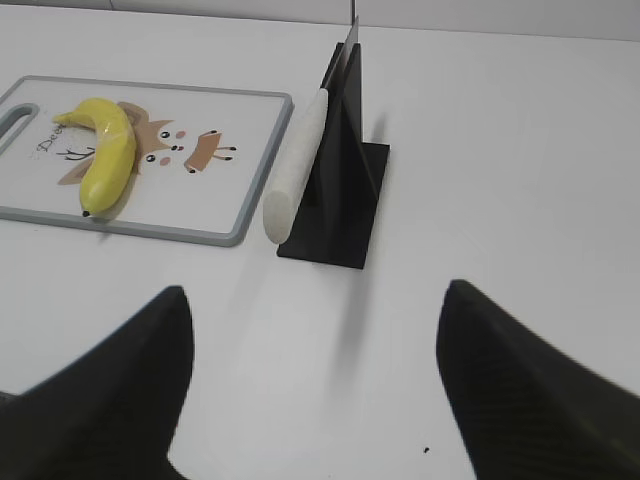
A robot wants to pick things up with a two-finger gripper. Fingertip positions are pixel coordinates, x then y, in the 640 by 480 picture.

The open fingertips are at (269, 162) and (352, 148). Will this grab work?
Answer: Yes

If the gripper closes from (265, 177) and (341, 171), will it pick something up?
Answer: Yes

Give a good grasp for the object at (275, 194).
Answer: [[268, 149], [357, 164]]

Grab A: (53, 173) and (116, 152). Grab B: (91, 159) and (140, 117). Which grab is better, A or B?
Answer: B

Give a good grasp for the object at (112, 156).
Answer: [[86, 164], [155, 135]]

